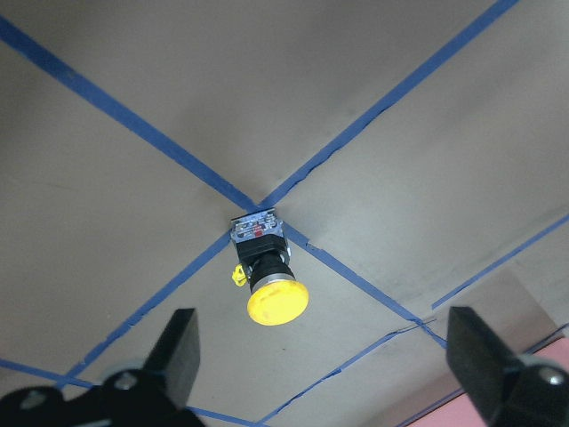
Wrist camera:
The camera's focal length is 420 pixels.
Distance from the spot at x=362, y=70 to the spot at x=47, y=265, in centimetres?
23.6

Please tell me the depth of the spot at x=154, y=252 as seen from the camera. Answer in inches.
11.4

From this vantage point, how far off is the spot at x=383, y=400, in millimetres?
561

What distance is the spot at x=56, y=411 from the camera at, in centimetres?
9.3

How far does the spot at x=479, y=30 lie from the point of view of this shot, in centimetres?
23.4

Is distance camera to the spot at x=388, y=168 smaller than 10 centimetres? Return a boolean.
false

